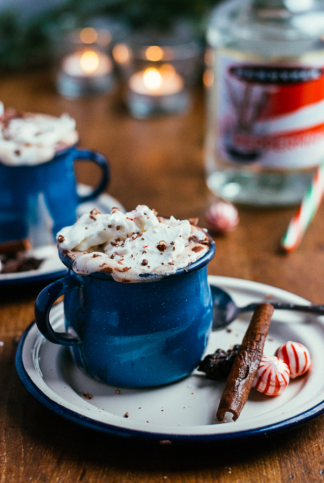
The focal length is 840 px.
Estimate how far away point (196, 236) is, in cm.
44.2
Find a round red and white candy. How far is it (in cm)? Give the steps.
Position in the image: (271, 375)
Endpoints: (267, 395), (275, 356)
Apparent span = √((275 - 267)² + (395 - 356)²) = 40 px
True span ≈ 2.0 cm
Distance from the camera = focal length × true span / apparent span = 840 × 2.0 / 40 = 42.0 cm
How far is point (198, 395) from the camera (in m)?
0.426
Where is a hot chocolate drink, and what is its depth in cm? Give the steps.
Position in the image: (132, 245)
Endpoints: (58, 242), (209, 245)
Apparent span = √((209 - 58)² + (245 - 242)²) = 151 px
True span ≈ 7.7 cm
Distance from the camera = focal length × true span / apparent span = 840 × 7.7 / 151 = 42.8 cm
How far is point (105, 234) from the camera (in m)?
0.434
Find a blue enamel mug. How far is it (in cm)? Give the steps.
Position in the image: (132, 324)
Endpoints: (36, 324), (210, 324)
Apparent span = 210 - 36 = 174 px
True span ≈ 8.6 cm
Distance from the camera = focal length × true span / apparent span = 840 × 8.6 / 174 = 41.5 cm
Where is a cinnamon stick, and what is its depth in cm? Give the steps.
Position in the image: (245, 363)
Endpoints: (221, 420), (267, 304)
Apparent span = √((267 - 221)² + (420 - 304)²) = 125 px
True span ≈ 6.4 cm
Distance from the camera = focal length × true span / apparent span = 840 × 6.4 / 125 = 43.0 cm
